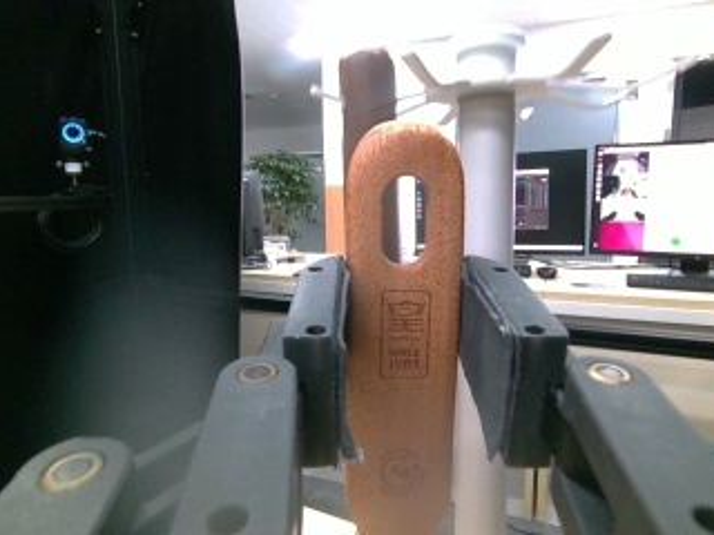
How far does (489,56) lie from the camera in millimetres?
149

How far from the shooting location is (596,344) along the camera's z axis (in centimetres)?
98.9

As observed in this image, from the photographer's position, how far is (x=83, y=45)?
139.6 cm

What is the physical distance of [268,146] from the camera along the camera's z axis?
5413mm

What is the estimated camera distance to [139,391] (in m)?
1.521

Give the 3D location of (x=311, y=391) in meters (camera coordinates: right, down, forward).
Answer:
(-0.007, 0.019, 0.074)

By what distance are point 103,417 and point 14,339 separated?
1.309 ft

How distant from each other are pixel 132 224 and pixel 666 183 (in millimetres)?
1605

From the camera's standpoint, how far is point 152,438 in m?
1.529

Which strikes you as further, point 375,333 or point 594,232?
point 594,232

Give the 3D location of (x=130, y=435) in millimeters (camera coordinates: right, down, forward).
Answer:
(-726, 540, 1548)

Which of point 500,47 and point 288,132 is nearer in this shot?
point 500,47

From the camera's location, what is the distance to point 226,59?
134.1 cm

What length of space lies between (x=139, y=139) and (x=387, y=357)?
1582mm

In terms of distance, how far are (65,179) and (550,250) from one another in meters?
1.563

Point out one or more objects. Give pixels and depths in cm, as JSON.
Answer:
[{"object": "spatula handle", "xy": [404, 324], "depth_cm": 9.7}]

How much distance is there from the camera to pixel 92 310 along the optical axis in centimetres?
153.5

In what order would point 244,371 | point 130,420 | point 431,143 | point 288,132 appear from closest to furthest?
point 244,371 → point 431,143 → point 130,420 → point 288,132
